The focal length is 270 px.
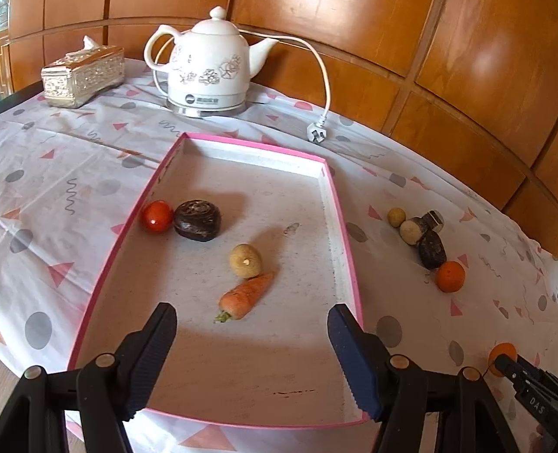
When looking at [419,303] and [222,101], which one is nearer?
[419,303]

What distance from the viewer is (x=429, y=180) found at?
0.48 meters

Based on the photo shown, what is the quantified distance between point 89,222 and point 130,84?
0.44 m

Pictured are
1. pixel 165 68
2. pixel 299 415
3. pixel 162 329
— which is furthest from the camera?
pixel 165 68

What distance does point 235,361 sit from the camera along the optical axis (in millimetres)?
165

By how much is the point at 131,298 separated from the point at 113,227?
0.272ft

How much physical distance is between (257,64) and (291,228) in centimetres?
32.0

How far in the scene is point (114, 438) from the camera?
3.7cm

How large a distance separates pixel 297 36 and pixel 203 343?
54.0 cm

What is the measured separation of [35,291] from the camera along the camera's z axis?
145 mm

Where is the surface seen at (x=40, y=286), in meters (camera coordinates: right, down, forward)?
(-0.195, 0.049, 0.150)

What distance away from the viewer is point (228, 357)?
0.17 metres

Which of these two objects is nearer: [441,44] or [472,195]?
[441,44]

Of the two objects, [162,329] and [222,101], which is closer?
[162,329]

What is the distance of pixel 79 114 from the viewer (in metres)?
0.35

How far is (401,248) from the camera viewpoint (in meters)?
0.31

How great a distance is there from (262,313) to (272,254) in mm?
60

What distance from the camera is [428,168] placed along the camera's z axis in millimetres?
499

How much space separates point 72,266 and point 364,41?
1.854 feet

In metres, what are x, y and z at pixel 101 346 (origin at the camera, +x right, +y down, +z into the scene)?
(-0.120, 0.082, 0.140)

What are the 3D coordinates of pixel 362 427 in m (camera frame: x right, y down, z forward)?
(0.067, 0.147, 0.150)

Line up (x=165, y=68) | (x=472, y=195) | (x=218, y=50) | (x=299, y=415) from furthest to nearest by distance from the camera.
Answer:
(x=472, y=195) → (x=165, y=68) → (x=218, y=50) → (x=299, y=415)

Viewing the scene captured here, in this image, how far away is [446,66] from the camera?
37.5cm
